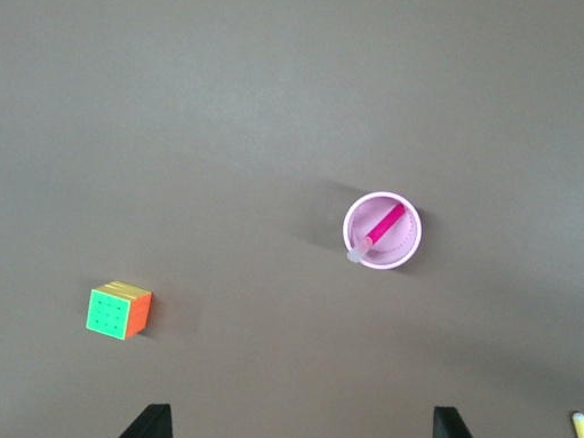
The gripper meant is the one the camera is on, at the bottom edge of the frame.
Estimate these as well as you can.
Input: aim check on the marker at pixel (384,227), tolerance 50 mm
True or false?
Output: False
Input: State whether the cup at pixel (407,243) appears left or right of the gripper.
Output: Right
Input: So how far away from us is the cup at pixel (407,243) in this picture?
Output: 563 mm
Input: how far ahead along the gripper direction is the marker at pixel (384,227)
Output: 399 mm
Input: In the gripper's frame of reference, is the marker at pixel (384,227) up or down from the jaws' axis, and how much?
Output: 77 mm up
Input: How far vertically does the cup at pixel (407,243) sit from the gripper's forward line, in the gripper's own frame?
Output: 57 mm up
